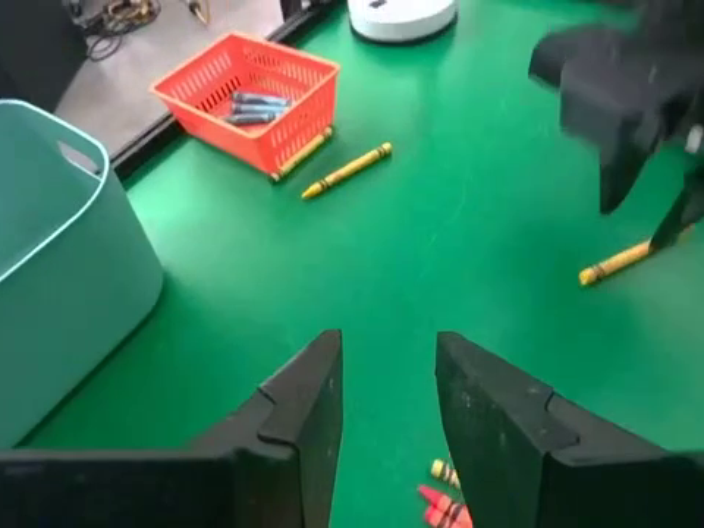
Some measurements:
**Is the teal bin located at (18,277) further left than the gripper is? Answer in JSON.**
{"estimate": true}

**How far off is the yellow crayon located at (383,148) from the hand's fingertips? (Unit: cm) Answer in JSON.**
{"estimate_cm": 33.5}

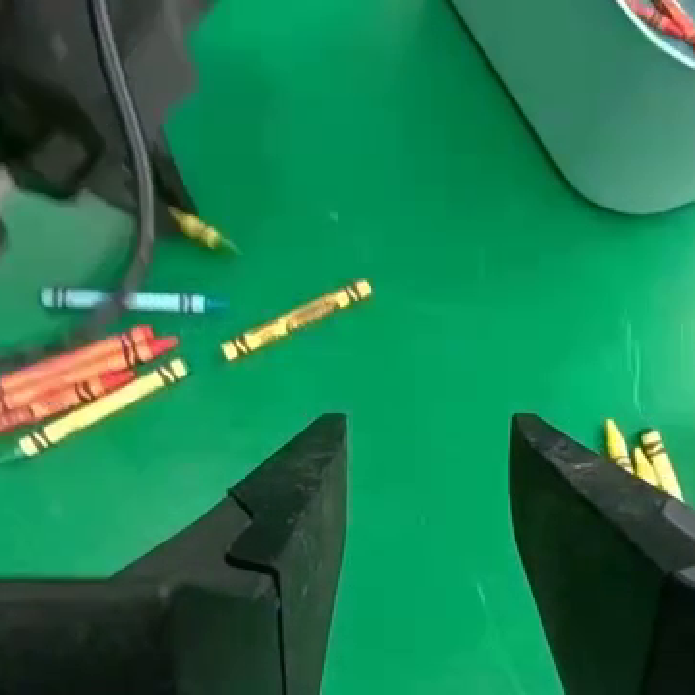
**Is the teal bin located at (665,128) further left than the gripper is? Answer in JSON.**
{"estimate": false}

